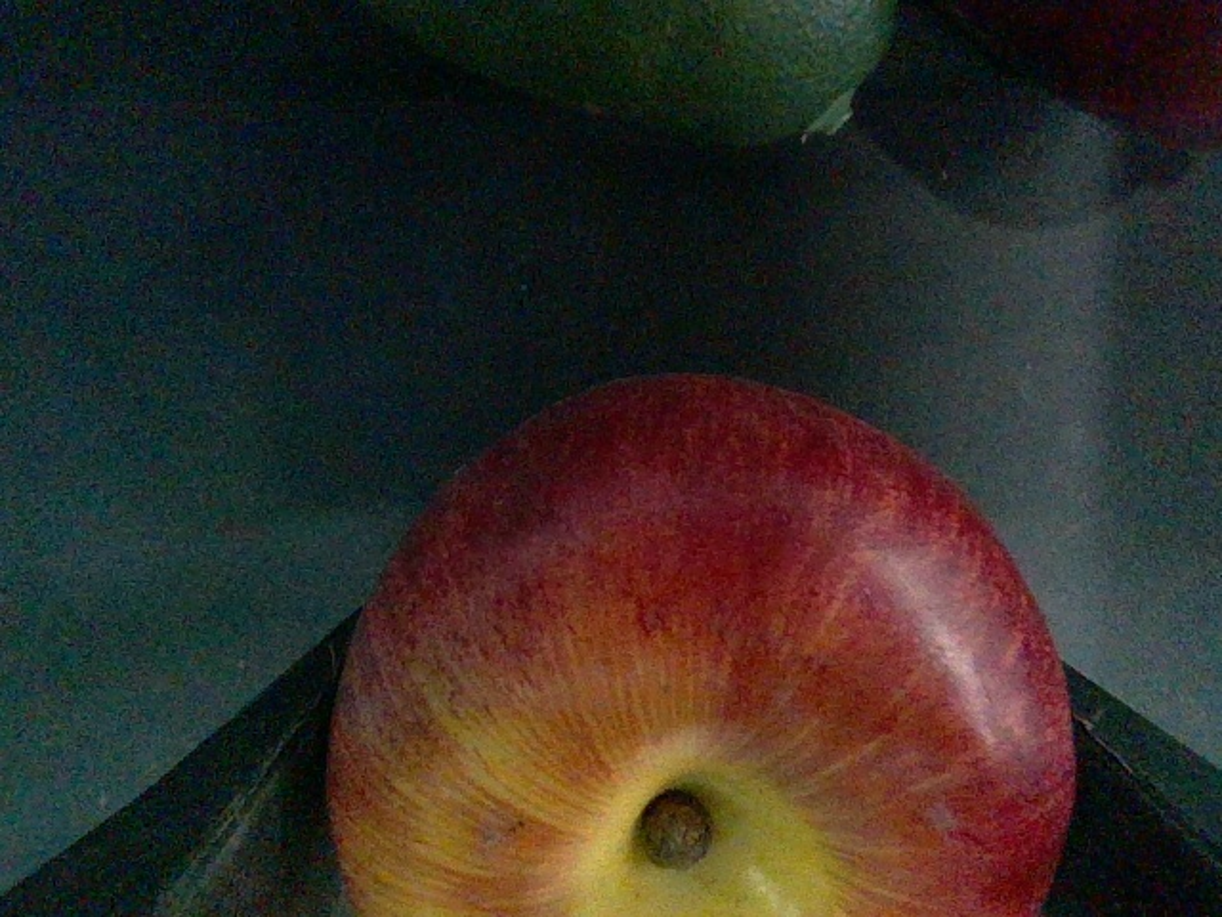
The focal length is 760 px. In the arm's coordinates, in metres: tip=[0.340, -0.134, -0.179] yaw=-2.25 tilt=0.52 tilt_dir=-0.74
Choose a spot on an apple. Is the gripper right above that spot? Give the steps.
Apple: pixel (705, 648)
Where the gripper would land: (671, 638)
Gap right in the image ~ -0.002 m
Gap up in the image ~ 0.009 m
Image right, in the arm's axes = (cos(yaw), sin(yaw)) = (cos(-2.25), sin(-2.25)) = (-0.628, -0.778)
Image up, in the arm's axes = (-sin(yaw), cos(yaw)) = (0.778, -0.628)
Move = gap right * image right + gap up * image up = -0.002 * (-0.628, -0.778) + 0.009 * (0.778, -0.628) = (0.008, -0.004) m
New position = tip + move = (0.340, -0.134) + (0.008, -0.004) = (0.348, -0.138) m
Length of the move = sqrt(0.008**2 + (-0.004)**2) = 0.009 m
Lined up (within 0.02 m)? 0.009 < 0.02, so yes
